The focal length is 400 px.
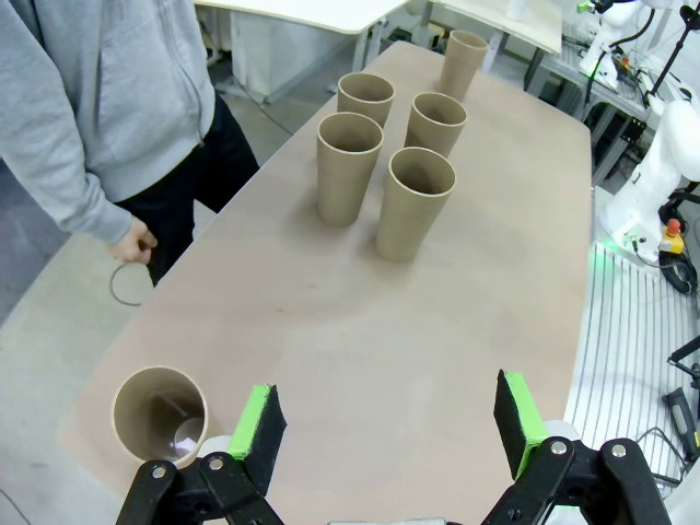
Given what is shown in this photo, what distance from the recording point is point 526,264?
0.624 meters

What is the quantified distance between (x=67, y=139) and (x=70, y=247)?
1.411m

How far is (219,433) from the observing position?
411mm

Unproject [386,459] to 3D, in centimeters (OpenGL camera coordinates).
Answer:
(4.3, -22.5, -43.5)

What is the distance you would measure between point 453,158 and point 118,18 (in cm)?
63.6

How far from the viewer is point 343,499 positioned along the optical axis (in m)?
0.403

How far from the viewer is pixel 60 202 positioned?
0.466 metres

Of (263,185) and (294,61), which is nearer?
(263,185)

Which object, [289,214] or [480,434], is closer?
[480,434]

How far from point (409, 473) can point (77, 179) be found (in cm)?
59.5

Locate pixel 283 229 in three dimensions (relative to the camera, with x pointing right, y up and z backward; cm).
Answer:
(-10.2, 6.3, -59.7)

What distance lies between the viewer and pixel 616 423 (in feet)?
2.059

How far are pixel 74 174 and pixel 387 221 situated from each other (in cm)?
45.1

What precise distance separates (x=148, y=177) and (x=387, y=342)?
0.481m

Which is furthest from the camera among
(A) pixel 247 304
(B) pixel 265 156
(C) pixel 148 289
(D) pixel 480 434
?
(B) pixel 265 156

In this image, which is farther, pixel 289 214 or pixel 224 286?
pixel 289 214

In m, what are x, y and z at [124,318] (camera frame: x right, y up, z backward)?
(-0.894, -0.191, -1.385)

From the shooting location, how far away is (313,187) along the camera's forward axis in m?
0.651

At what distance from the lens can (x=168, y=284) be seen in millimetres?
520

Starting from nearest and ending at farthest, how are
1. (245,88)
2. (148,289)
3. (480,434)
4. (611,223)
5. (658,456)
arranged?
(480,434) < (658,456) < (611,223) < (148,289) < (245,88)

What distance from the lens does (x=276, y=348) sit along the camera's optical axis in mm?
494

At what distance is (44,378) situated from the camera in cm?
118.9

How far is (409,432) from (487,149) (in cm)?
60.0
